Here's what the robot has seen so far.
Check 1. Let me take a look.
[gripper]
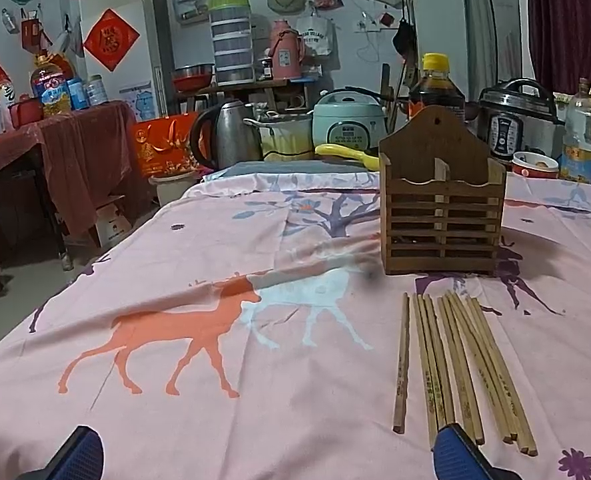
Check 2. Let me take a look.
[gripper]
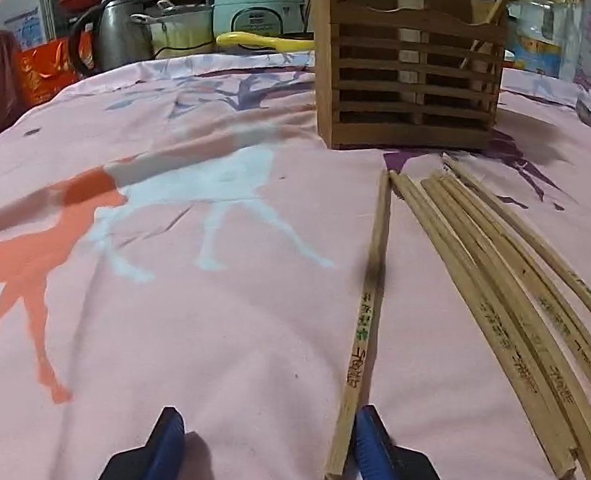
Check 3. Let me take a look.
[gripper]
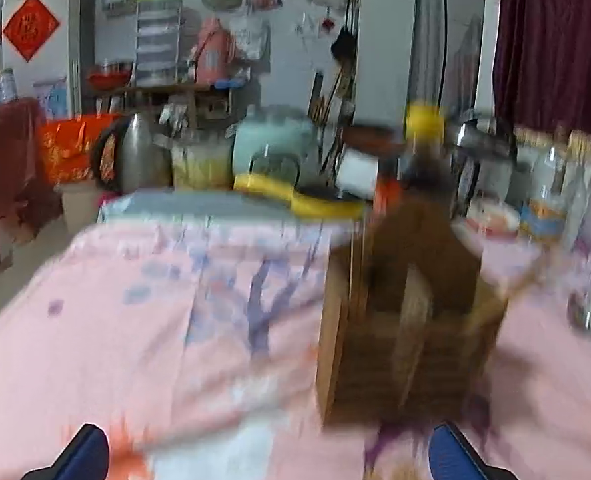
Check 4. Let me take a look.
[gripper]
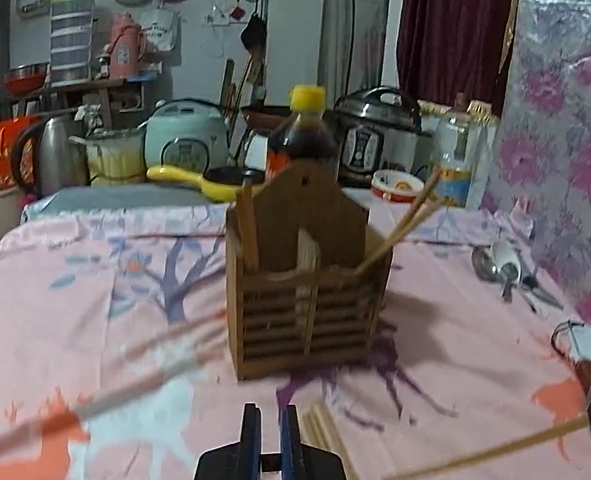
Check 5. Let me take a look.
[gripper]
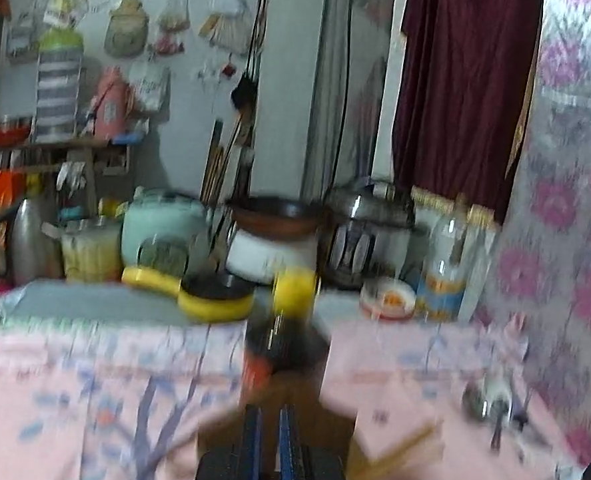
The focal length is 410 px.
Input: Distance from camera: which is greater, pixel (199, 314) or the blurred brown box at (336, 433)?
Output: Pixel (199, 314).
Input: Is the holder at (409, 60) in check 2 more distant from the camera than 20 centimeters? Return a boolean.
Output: True
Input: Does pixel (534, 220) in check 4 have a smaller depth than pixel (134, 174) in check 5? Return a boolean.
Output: True
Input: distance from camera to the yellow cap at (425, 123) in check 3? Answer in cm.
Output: Approximately 34 centimeters.
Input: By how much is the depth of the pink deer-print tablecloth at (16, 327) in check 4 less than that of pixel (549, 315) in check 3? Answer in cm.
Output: 14 centimeters.
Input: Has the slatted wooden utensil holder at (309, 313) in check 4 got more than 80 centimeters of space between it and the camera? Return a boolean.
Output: False
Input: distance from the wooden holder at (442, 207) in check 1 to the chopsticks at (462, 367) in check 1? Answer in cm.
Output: Approximately 20 centimeters.
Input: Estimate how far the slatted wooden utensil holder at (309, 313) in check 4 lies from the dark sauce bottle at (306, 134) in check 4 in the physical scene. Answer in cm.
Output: Approximately 17 centimeters.
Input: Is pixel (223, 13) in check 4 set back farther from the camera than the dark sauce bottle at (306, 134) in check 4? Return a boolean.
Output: True
